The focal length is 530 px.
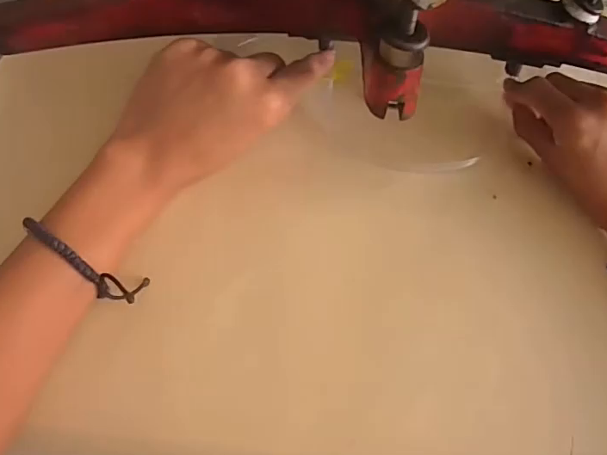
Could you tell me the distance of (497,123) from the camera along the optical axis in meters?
0.34

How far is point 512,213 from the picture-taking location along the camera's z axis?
1.015 feet

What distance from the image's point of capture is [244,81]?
0.26 metres

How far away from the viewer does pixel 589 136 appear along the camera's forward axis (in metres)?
0.26

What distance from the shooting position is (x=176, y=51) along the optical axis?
0.881ft

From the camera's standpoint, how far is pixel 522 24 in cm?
27.7

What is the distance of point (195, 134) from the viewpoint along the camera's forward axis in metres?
0.27

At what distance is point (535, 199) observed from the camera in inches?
12.49
